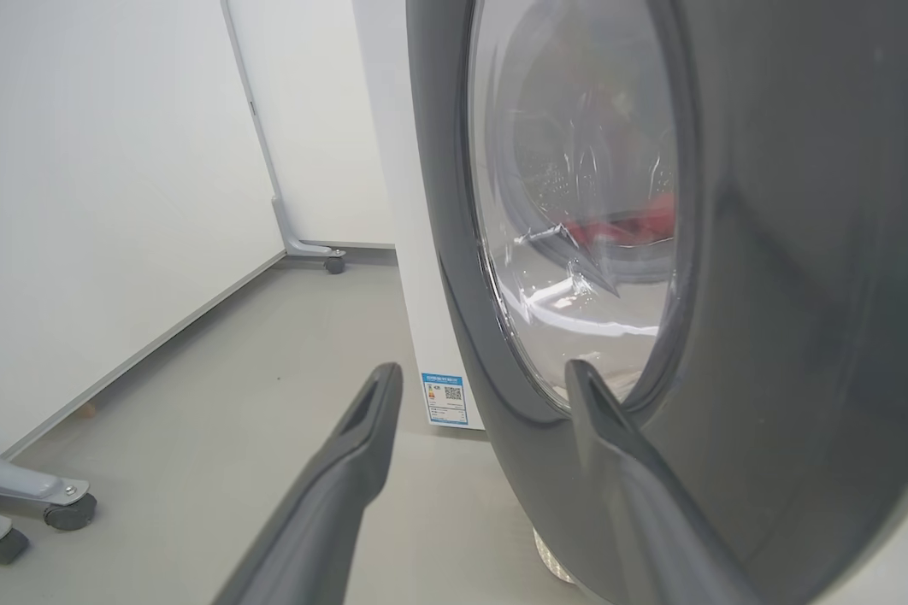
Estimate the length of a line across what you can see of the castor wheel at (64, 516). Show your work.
Physical span ≈ 7.1 cm
Edge pixels: (46, 523), (95, 507)
Span in pixels = √((95 - 46)² + (523 - 507)²) = 52 px
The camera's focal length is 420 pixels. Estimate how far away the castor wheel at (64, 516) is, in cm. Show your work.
Depth = focal length × physical span / span in pixels = 420 × 7.1 / 52 = 57.3 cm
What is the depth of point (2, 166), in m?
0.600
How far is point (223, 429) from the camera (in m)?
0.710
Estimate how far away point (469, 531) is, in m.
0.524
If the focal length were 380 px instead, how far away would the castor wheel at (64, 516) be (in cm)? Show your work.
Depth = focal length × physical span / span in pixels = 380 × 7.1 / 52 = 51.9 cm
